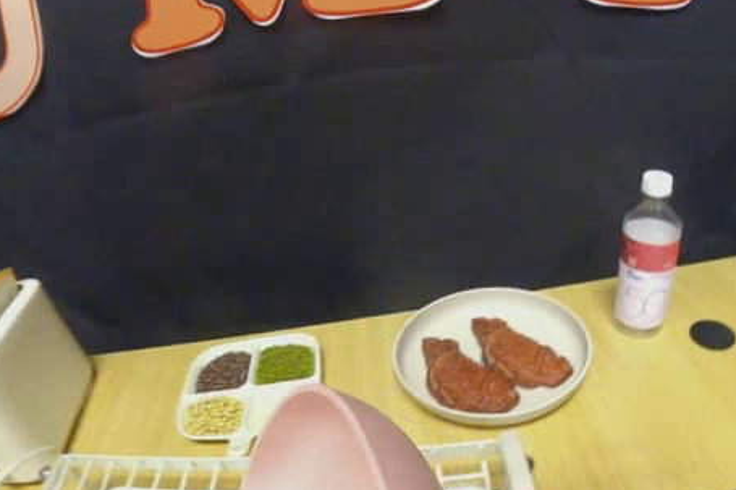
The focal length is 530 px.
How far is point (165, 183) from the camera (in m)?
0.566
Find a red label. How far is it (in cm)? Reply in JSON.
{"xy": [649, 257], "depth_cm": 48.6}
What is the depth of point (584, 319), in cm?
59.5
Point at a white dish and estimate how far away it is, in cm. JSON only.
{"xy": [534, 314], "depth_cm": 57.6}
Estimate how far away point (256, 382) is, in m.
0.517
